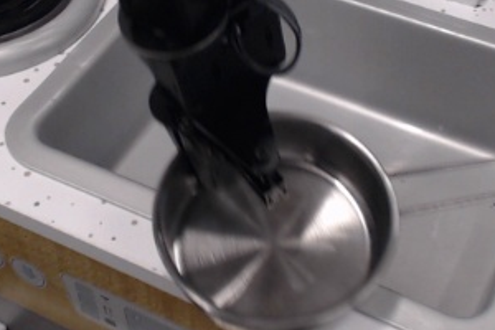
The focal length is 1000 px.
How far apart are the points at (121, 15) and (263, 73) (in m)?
0.06
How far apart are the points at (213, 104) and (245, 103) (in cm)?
1.2
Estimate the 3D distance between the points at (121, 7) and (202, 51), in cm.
3.3
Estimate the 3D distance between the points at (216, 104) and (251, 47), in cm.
2.7
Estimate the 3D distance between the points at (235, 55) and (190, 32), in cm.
3.4
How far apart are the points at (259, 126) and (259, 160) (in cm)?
1.5
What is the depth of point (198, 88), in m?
0.38
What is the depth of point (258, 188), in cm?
38.5
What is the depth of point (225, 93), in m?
0.39
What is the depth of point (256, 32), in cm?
37.4
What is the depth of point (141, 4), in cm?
34.1
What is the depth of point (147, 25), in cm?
35.2
